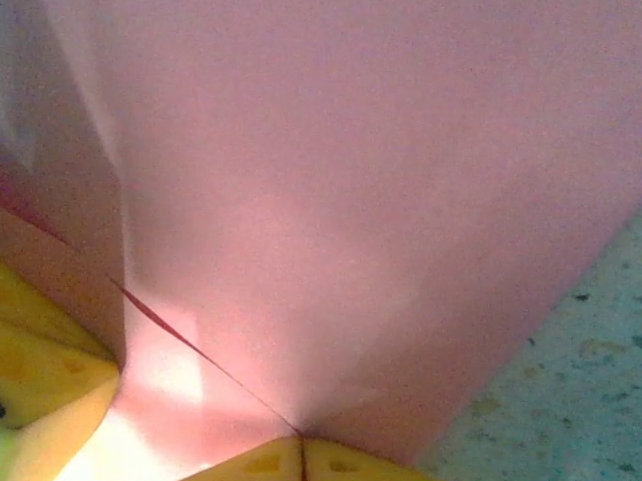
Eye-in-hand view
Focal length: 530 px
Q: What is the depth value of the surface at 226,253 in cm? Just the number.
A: 8.2
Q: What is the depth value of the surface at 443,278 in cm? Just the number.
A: 7.1
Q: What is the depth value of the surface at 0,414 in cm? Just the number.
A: 6.3
